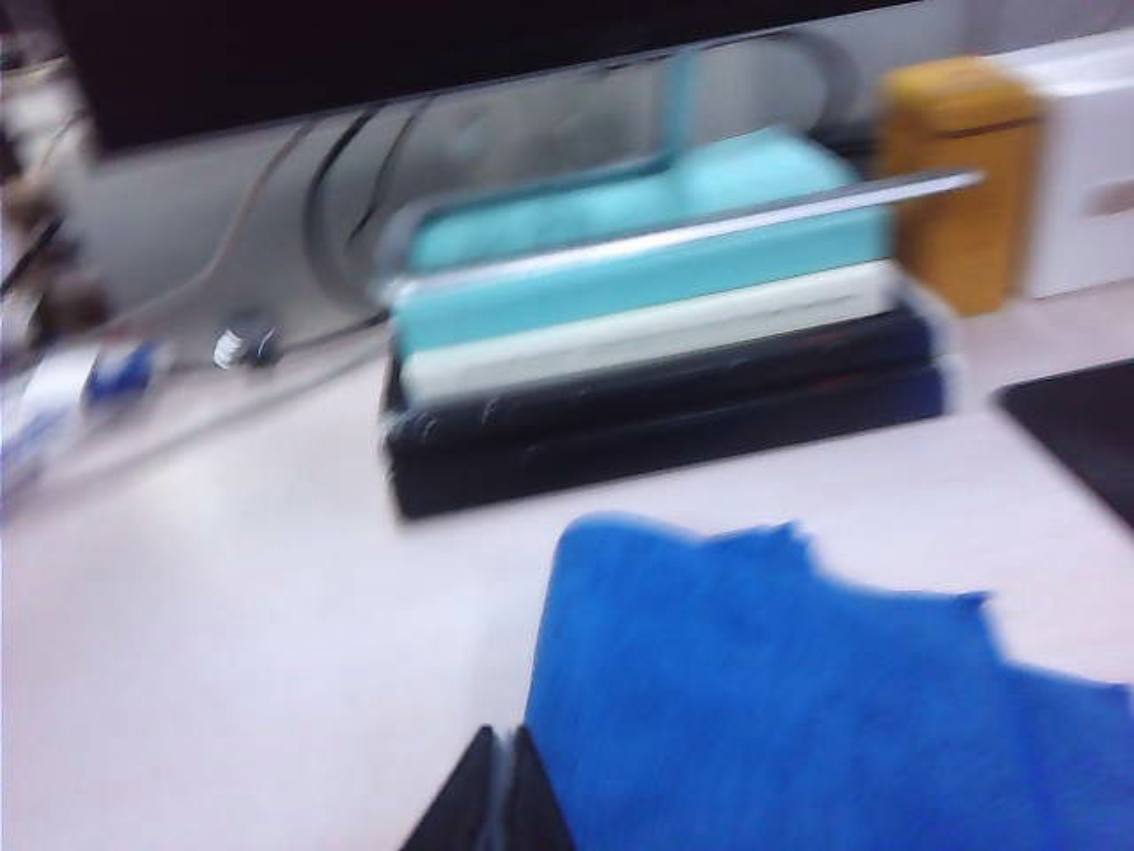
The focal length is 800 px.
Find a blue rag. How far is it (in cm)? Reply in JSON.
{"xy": [722, 704], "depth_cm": 27.1}
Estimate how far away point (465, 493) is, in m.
0.412
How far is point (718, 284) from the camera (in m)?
0.417
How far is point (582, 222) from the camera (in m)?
0.462
